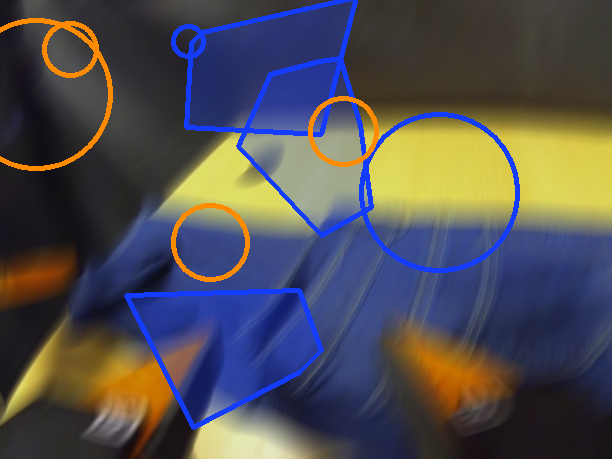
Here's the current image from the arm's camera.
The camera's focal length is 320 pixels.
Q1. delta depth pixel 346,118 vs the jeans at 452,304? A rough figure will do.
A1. Approx. 285 millimeters.

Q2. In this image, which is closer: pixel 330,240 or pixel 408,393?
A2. Pixel 408,393.

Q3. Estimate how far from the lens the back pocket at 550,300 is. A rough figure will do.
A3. Approx. 191 millimeters.

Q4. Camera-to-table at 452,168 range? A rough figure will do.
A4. Approx. 361 millimeters.

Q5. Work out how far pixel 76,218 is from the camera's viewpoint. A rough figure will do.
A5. Approx. 619 millimeters.

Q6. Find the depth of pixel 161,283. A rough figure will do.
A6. Approx. 320 millimeters.

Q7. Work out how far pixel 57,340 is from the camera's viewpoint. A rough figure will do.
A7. Approx. 293 millimeters.

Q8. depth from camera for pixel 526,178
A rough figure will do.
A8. Approx. 313 millimeters.

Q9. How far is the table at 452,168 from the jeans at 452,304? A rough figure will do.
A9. Approx. 218 millimeters.

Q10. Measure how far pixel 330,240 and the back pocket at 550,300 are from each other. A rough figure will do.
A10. Approx. 211 millimeters.

